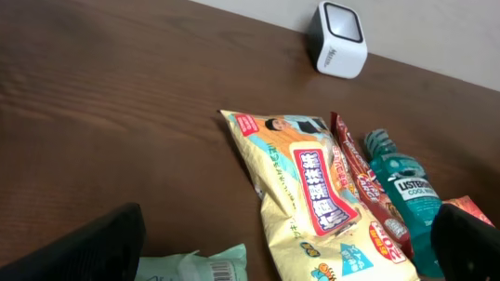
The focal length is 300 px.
In the left-right direction, how far is the pale green packet from the fingers, in centimeters?
Something like 6.9 cm to the left.

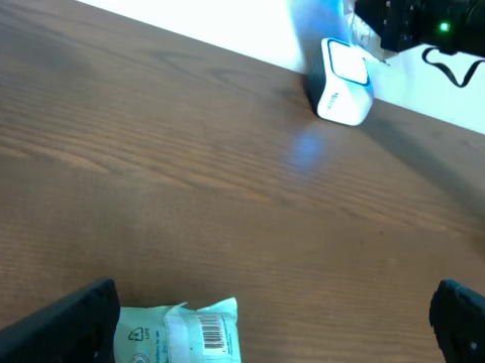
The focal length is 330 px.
In the left-right direction, how far is the barcode from the fingers, in centimeters?
Something like 3.8 cm to the left.

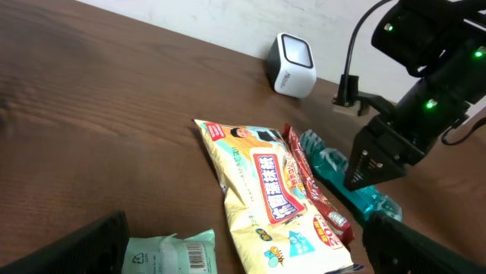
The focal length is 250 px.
In the left-right direction, how far is the barcode from the fingers, in centimeters?
Something like 4.2 cm to the left.

